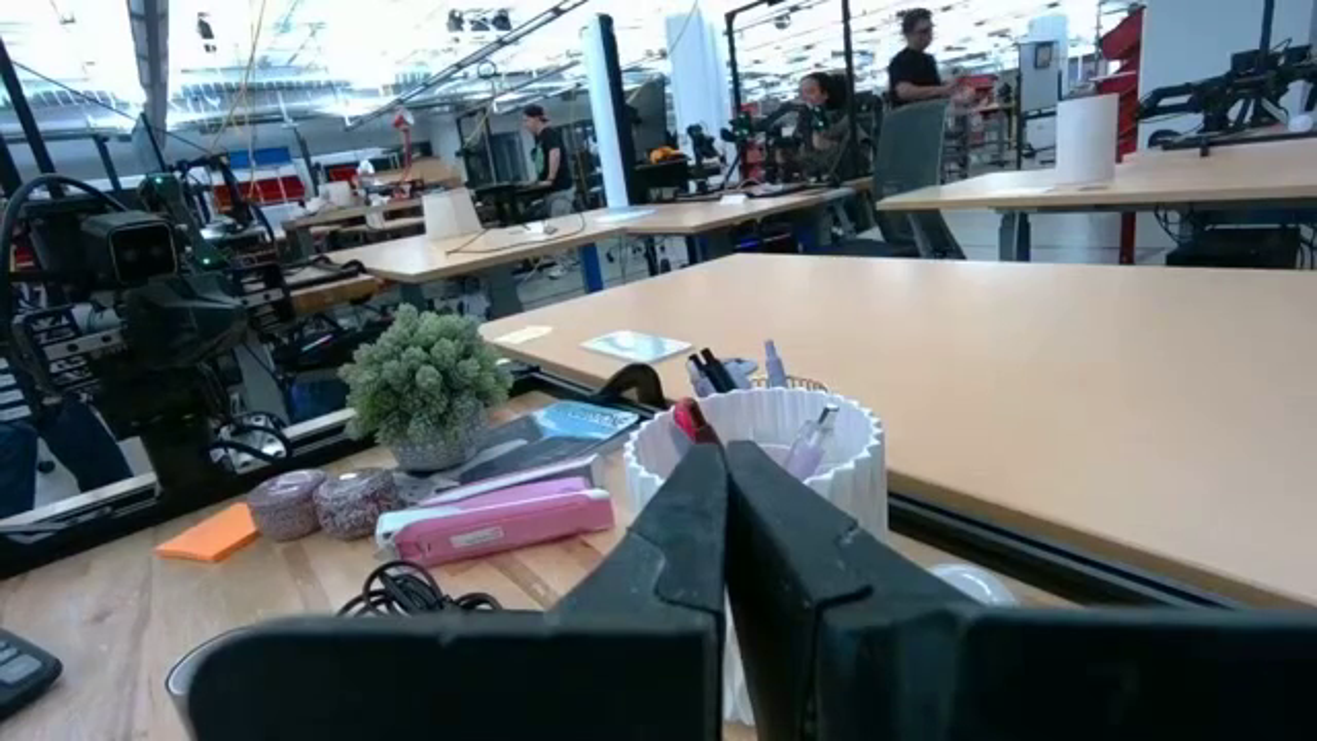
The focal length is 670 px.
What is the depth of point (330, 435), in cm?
76.1
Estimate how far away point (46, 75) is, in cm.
398.2
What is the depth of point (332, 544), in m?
0.533
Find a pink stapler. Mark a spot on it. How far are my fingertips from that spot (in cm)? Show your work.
Where the fingertips would meet: at (721, 480), depth ≈ 10.9 cm
Pink stapler: at (509, 517), depth ≈ 47.7 cm
Forward = object depth - fingertip depth = 47.7 - 10.9 = 36.8 cm
Right of the fingertips ≈ -11.6 cm
Down from the fingertips ≈ 9.0 cm
Straight-line distance = √(forward² + right² + down²) = √(36.8² + (-11.6)² + 9.0²) = 39.6 cm
